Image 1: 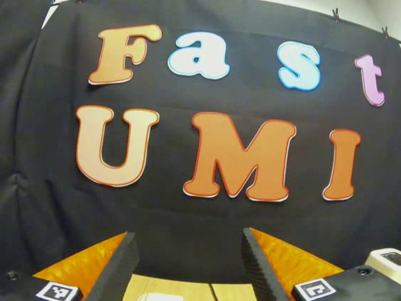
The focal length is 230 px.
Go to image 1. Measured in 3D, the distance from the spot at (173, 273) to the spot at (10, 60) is 116cm.
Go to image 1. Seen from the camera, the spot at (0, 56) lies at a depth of 55cm.
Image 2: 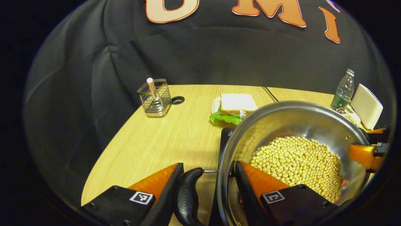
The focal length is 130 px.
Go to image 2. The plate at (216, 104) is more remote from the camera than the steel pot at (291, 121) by 23cm.
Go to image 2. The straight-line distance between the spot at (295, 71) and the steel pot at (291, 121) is 46cm.
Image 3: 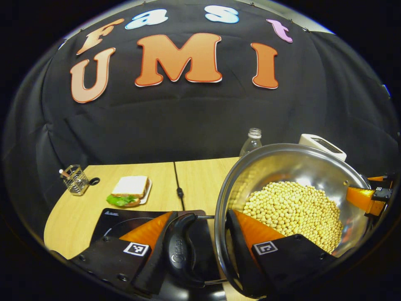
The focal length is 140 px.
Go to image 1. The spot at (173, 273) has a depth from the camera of 72cm.
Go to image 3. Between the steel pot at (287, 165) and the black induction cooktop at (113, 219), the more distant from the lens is the black induction cooktop.
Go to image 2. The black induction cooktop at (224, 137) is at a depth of 25cm.
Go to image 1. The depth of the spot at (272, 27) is 79cm.
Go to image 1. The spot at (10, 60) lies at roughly 62cm from the camera.
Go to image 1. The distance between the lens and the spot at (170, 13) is 82cm.
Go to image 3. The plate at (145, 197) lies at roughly 37cm from the camera.
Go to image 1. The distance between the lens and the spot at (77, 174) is 75cm.
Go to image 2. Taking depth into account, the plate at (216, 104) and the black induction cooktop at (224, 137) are 19cm apart.
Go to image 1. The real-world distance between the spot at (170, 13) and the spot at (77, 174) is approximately 85cm.
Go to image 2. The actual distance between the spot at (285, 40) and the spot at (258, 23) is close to 15cm.
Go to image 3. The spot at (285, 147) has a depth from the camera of 19cm.
